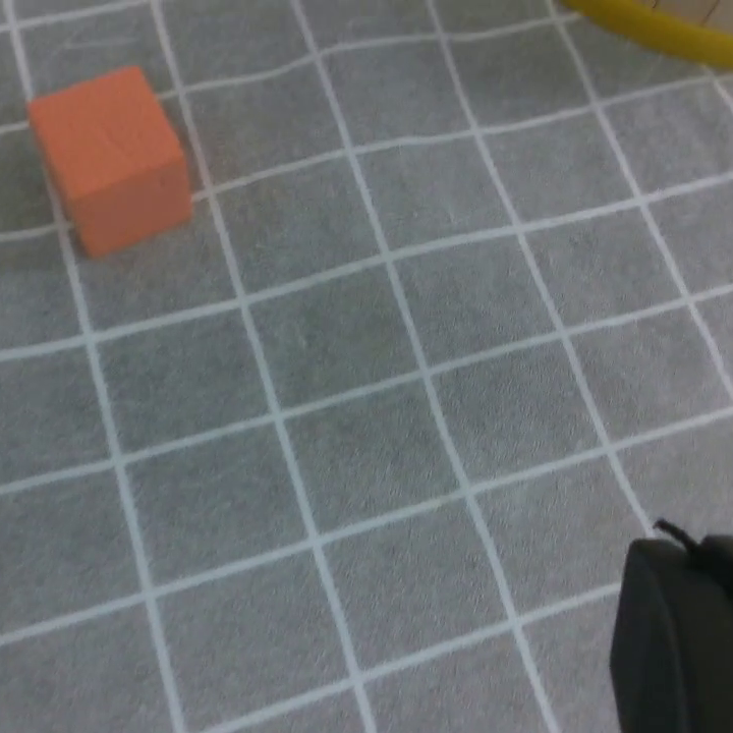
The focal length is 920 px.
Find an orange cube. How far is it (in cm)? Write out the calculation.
Pixel: (109, 158)
Edge pixels: (86, 80), (145, 238)
Size in the image = √((145 − 86)² + (238 − 80)²) = 169 px
True size ≈ 4.9 cm
Depth = focal length × true size / size in the image = 920 × 4.9 / 169 = 26.7 cm
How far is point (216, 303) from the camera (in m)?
0.29
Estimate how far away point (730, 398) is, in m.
0.30
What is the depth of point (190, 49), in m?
0.32
